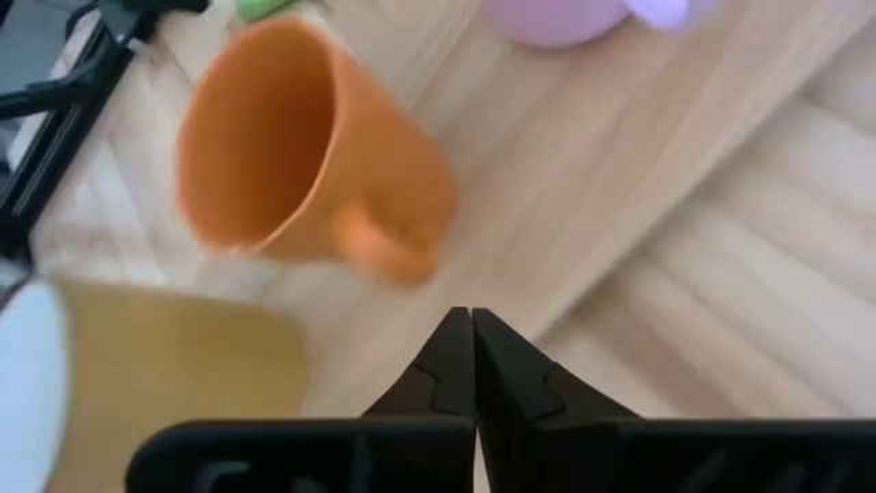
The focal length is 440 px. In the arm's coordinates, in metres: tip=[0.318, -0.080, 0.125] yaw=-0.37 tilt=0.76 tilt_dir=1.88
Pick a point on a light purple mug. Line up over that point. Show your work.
Light purple mug: pixel (545, 22)
Where the gripper would land: (592, 333)
Gap right in the image ≈ 0.002 m
Gap up in the image ≈ 0.134 m
Image right, in the arm's axes = (cos(yaw), sin(yaw)) = (cos(-0.37), sin(-0.37)) = (0.932, -0.362)
Image up, in the arm's axes = (-sin(yaw), cos(yaw)) = (0.362, 0.932)
Move = gap right * image right + gap up * image up = 0.002 * (0.932, -0.362) + 0.134 * (0.362, 0.932) = (0.050, 0.124) m
Goal = tip + move = (0.318, -0.080) + (0.050, 0.124) = (0.368, 0.044) m
Distance to move = sqrt(0.050^2 + 0.124^2) = 0.134 m
Already lined up (within 0.02 m)? 0.134 >= 0.02, so no
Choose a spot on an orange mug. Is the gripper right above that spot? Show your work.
Orange mug: pixel (296, 169)
Where the gripper would land: (592, 333)
Gap right in the image ≈ -0.111 m
Gap up in the image ≈ 0.076 m
Image right, in the arm's axes = (cos(yaw), sin(yaw)) = (cos(-0.37), sin(-0.37)) = (0.932, -0.362)
Image up, in the arm's axes = (-sin(yaw), cos(yaw)) = (0.362, 0.932)
Move = gap right * image right + gap up * image up = -0.111 * (0.932, -0.362) + 0.076 * (0.362, 0.932) = (-0.076, 0.111) m
Goal = tip + move = (0.318, -0.080) + (-0.076, 0.111) = (0.242, 0.031) m
Distance to move = sqrt((-0.076)^2 + 0.111^2) = 0.135 m
Lined up (within 0.02 m)? 0.135 >= 0.02, so no
